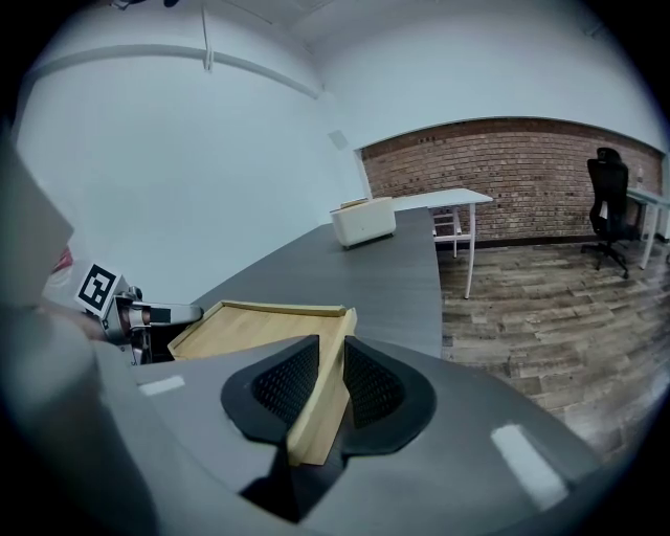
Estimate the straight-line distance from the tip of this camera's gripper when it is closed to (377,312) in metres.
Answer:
0.143

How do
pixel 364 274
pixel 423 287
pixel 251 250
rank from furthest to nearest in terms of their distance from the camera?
pixel 251 250 → pixel 364 274 → pixel 423 287

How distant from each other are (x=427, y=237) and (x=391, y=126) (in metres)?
1.587

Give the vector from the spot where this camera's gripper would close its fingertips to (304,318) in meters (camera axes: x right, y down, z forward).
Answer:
(-0.023, 0.000, 0.041)

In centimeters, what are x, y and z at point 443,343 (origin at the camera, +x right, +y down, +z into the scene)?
(64.4, 47.2, 77.7)

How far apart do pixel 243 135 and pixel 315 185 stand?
25.52 inches

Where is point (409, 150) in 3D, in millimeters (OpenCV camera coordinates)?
(800, -1225, 1384)

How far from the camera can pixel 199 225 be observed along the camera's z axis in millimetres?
536

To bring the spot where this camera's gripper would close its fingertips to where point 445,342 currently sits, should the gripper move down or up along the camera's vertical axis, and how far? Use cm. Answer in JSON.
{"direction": "down", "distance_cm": 41.3}

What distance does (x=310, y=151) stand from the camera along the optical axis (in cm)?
116.1

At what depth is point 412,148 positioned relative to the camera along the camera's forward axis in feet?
4.450

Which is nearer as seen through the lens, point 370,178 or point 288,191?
point 288,191

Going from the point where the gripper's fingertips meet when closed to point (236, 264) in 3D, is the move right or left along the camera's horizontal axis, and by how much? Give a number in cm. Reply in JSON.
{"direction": "left", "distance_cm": 45.8}

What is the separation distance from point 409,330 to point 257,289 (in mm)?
421

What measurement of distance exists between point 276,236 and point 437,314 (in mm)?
876

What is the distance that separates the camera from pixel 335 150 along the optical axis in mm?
1500

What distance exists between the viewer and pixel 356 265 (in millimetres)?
399

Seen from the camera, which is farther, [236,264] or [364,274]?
[236,264]

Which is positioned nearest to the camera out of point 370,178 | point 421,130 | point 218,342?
point 218,342

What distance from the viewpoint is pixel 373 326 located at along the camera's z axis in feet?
0.682

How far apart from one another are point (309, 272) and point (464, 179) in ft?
6.129

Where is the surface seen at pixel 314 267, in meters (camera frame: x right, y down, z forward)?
(-0.061, 0.008, 0.469)

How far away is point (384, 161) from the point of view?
61.64 inches

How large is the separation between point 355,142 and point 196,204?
1.675 m

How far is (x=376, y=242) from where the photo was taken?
51.2 cm

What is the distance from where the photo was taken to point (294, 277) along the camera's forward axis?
1.445ft

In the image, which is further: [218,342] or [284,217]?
[284,217]
